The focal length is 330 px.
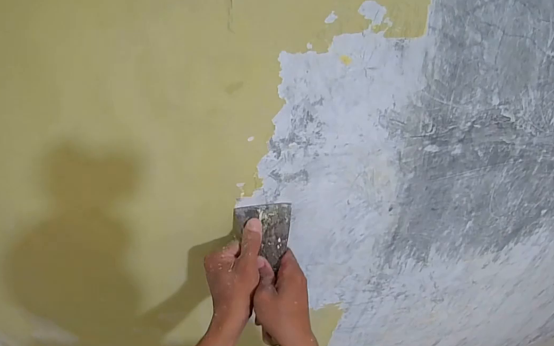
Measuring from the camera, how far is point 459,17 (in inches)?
10.93

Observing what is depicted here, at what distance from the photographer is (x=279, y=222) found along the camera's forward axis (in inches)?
15.88

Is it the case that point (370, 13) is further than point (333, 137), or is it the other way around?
point (333, 137)

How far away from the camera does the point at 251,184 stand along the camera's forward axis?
384 millimetres

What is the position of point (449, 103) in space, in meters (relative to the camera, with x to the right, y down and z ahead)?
(0.204, -0.087, 0.341)

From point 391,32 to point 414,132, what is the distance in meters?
0.126

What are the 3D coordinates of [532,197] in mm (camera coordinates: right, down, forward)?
(476, 26, 465)

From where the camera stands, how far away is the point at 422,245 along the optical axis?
49.6cm

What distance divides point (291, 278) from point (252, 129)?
0.171 meters

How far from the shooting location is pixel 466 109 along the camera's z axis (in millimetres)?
346

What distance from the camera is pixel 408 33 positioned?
28.8 cm

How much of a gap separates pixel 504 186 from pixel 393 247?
0.219 m

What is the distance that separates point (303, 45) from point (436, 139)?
20.3 centimetres

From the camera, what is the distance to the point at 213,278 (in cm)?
36.9

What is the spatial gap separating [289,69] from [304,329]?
28.2 centimetres

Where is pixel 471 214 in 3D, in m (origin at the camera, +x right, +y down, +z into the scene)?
(0.323, 0.058, 0.467)

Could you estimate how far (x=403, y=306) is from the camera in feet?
2.042

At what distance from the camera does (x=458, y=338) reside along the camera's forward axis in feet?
2.783

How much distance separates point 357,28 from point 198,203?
27.0 cm
